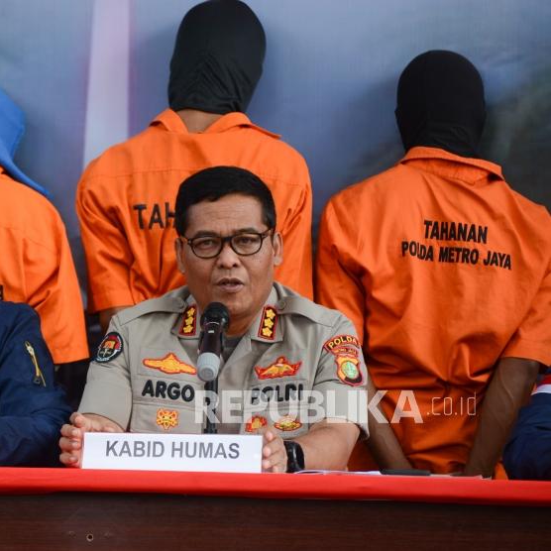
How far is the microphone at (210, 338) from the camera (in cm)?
432.0
